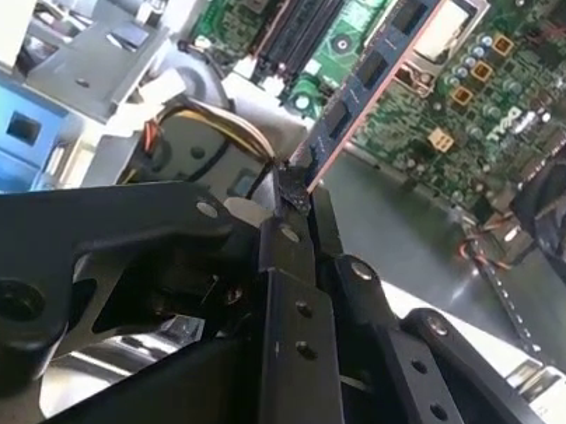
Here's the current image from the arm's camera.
Prompt: Point (391, 209): more than 30 in from the lens or not?
A) Yes B) No
Response: B) No

Prompt: Point (142, 214): more than 5.1 in from the lens or not?
A) Yes B) No
Response: B) No

Prompt: Point (519, 3): more than 8 in from the lens or not?
A) Yes B) No
Response: A) Yes

